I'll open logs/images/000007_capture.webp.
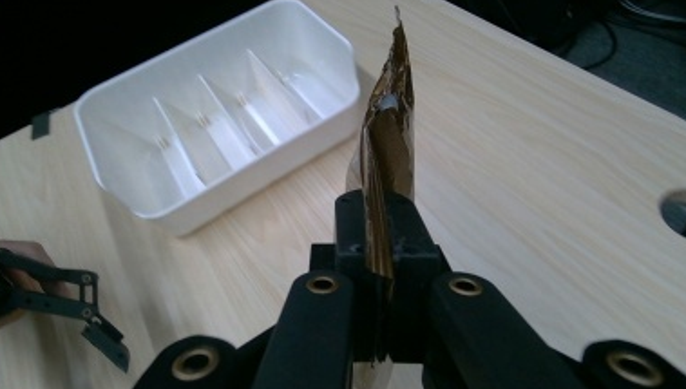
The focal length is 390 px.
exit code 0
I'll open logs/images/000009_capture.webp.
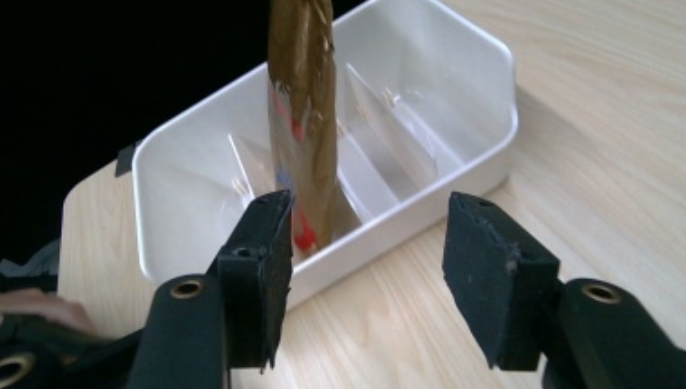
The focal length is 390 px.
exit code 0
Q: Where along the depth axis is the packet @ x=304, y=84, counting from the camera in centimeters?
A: 19.3
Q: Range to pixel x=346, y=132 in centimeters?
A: 34.5
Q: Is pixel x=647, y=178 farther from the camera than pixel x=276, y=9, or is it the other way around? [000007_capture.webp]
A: pixel x=276, y=9
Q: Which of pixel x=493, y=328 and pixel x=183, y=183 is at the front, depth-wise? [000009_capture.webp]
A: pixel x=493, y=328
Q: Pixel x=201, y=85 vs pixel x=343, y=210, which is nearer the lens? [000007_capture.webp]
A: pixel x=343, y=210
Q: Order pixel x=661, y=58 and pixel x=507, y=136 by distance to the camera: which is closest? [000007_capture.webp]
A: pixel x=507, y=136
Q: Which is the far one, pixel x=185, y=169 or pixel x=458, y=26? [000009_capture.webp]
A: pixel x=185, y=169
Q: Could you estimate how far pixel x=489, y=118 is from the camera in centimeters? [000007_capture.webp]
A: 39.3
